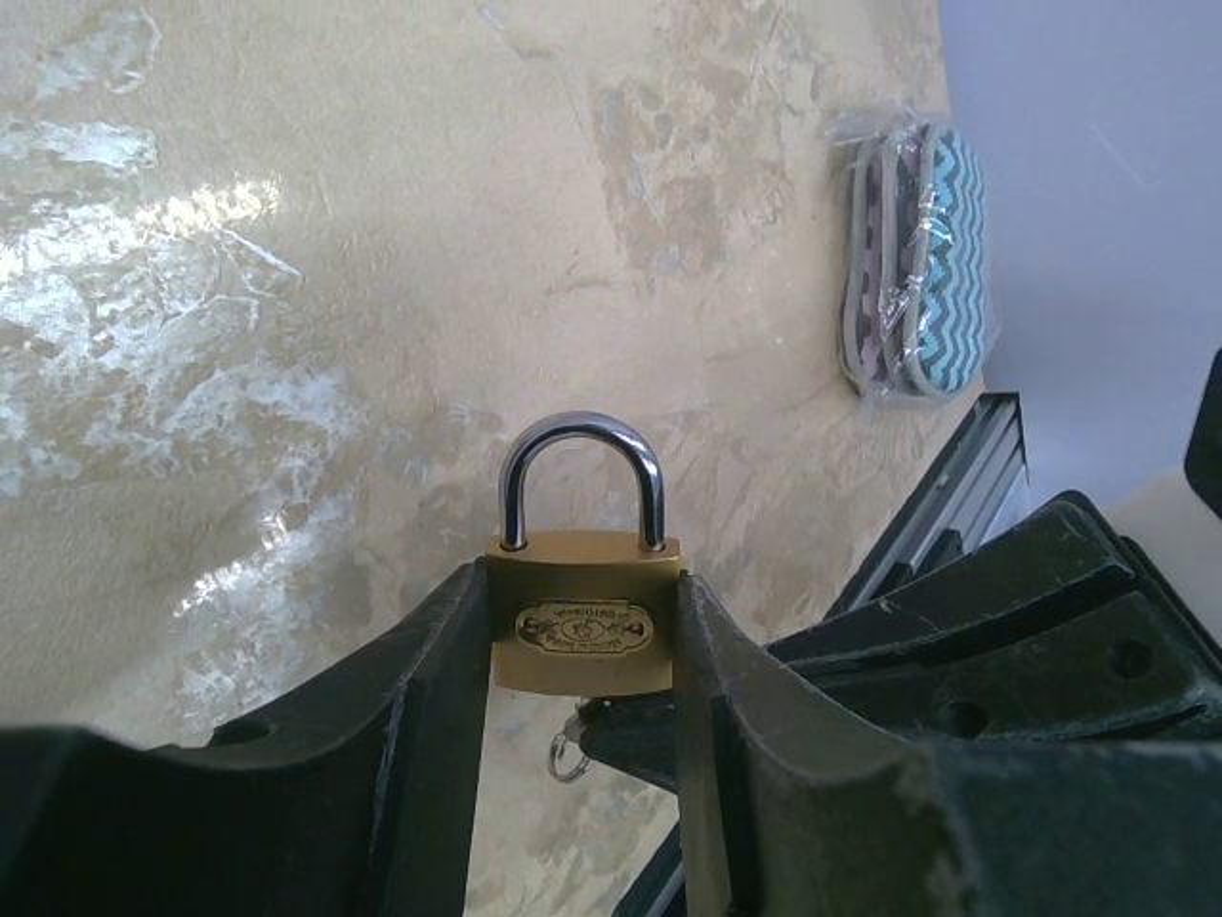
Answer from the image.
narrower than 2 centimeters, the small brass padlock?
No
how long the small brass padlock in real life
Approx. 5.7 centimeters
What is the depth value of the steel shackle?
Approx. 14.0 centimeters
